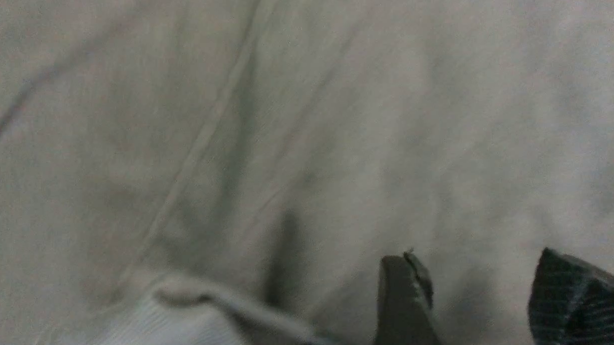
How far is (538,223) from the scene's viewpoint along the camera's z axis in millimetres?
157

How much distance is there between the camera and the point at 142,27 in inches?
6.11

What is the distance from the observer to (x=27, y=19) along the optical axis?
0.151 m

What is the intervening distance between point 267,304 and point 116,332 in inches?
1.95

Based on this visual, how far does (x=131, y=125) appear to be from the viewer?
0.153m

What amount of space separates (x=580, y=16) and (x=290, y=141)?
112mm

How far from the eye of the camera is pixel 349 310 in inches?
5.99

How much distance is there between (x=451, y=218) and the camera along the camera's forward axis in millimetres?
155

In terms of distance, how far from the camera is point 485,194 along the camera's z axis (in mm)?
157

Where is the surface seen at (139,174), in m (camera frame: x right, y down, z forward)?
(-0.056, 0.001, 0.153)

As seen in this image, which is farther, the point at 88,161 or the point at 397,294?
the point at 88,161

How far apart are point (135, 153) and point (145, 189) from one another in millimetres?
12

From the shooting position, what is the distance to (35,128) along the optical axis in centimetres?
15.2

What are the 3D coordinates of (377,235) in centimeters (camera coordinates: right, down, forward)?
(2.4, 2.1, 15.4)

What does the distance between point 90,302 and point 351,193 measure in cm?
9.4

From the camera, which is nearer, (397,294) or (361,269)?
(397,294)
